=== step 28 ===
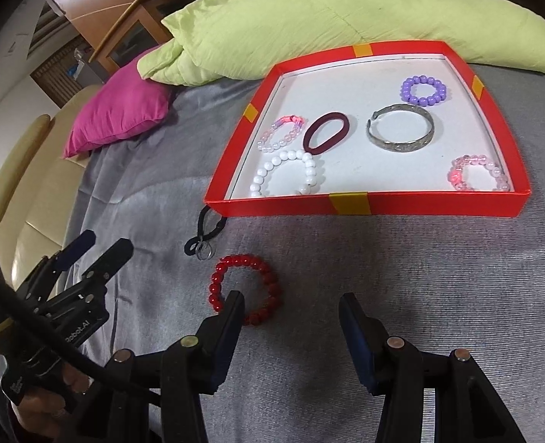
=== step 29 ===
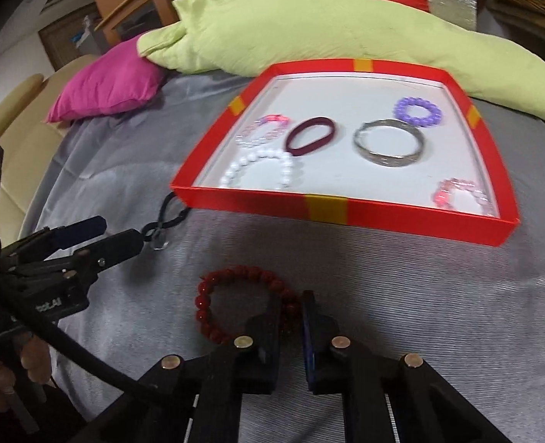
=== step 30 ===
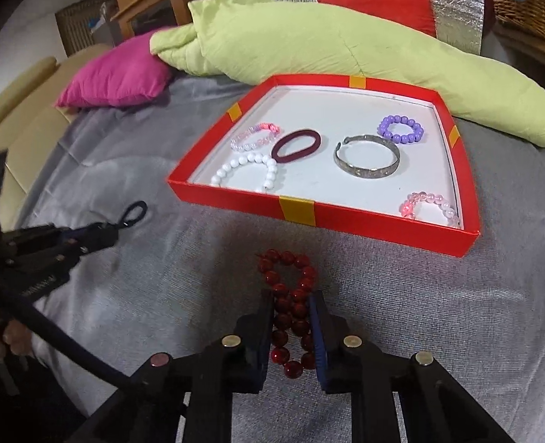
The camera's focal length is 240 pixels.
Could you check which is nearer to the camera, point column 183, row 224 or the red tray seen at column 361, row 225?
the red tray seen at column 361, row 225

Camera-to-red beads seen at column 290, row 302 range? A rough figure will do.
5 inches

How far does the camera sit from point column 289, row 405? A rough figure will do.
4 inches

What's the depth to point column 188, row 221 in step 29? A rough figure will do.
8 inches

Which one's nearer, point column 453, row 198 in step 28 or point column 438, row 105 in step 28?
point column 453, row 198 in step 28

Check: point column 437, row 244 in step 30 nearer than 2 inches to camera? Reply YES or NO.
NO

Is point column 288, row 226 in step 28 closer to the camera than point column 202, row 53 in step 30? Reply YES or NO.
YES

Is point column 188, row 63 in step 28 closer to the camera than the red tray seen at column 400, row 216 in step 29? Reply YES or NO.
NO

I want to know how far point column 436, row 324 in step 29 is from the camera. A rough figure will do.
4 inches

